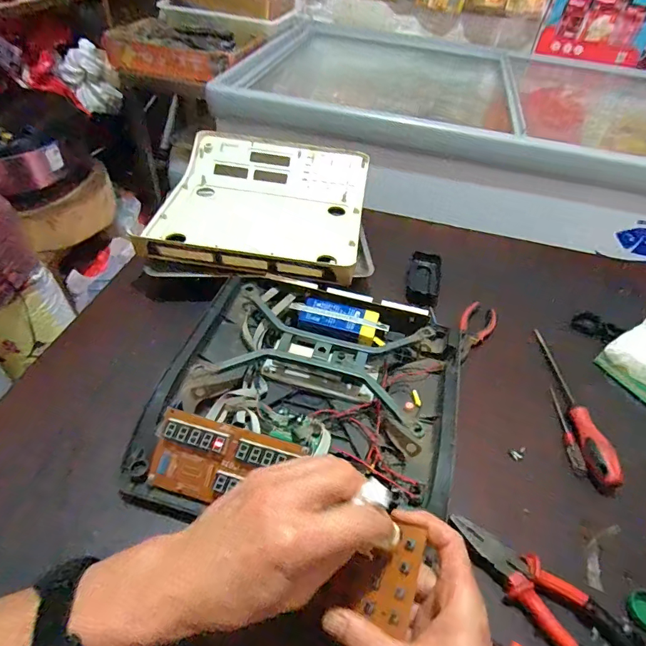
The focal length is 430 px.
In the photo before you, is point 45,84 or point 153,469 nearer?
point 153,469

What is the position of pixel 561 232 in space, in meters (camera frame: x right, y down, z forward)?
(0.707, -0.269, 1.283)

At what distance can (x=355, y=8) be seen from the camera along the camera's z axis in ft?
6.41

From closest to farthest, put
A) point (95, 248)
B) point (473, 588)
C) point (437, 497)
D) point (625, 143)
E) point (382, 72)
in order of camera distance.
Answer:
1. point (473, 588)
2. point (437, 497)
3. point (95, 248)
4. point (625, 143)
5. point (382, 72)

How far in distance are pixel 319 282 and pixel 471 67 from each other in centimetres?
170.3

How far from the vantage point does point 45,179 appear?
4.011 ft

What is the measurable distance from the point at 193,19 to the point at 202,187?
126.2 centimetres

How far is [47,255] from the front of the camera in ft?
4.04

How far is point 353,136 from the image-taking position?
1428 millimetres

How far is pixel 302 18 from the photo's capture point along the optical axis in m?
1.79

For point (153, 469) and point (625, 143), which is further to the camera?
point (625, 143)

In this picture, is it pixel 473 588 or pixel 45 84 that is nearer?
pixel 473 588

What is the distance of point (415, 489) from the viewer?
0.43 meters

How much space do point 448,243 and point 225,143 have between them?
1.575ft

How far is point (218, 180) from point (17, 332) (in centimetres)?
69.3

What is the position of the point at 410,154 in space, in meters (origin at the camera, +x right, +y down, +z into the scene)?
(0.293, -0.564, 1.449)

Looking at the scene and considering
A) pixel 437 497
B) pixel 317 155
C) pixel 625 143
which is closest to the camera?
pixel 437 497

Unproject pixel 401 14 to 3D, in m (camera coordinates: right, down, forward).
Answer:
(0.340, -1.338, 1.870)

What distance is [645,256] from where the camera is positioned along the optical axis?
3.998 feet

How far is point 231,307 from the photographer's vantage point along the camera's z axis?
0.59 m

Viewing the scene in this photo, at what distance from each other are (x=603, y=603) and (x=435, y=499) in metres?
0.18

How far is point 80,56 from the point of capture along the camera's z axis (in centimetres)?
171.7

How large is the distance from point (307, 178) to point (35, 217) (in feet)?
3.00
